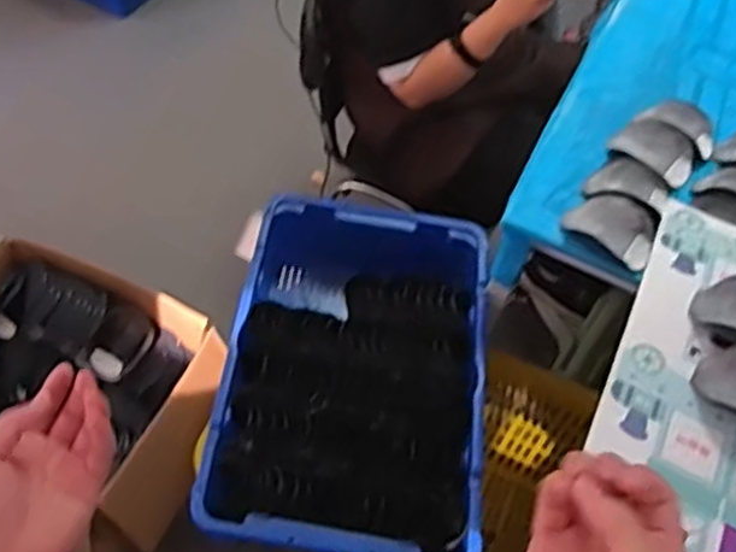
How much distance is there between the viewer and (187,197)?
2459 millimetres

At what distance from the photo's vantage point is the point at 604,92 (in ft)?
5.04

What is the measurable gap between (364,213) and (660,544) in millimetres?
1204

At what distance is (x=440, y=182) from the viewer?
1.66 m

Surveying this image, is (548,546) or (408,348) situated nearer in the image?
(548,546)

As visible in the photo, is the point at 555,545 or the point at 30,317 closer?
the point at 555,545

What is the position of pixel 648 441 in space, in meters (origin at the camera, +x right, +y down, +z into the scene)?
(0.315, 0.186, 0.930)

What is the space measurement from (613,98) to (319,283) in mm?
664

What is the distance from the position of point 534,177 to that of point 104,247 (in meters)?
1.53

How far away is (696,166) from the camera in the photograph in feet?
4.64

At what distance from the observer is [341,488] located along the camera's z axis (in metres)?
1.25

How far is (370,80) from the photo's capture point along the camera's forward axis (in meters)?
1.66

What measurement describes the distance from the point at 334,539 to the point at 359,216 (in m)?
0.66

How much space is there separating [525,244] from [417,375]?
0.954 feet

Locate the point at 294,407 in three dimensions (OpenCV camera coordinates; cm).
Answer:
(-12.4, 22.0, 132.7)

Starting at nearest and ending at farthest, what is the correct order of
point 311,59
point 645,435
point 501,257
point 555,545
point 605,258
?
1. point 555,545
2. point 645,435
3. point 605,258
4. point 501,257
5. point 311,59

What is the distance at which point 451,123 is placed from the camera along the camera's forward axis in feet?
5.36

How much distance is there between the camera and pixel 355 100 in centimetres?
169.4

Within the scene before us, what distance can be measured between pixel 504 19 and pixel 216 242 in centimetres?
129.6

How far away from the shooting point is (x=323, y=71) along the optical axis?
1.68 meters

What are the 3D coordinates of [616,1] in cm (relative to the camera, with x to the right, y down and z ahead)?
(52.1, -57.9, 170.5)

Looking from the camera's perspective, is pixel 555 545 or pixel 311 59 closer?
pixel 555 545

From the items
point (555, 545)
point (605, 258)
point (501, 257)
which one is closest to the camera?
point (555, 545)
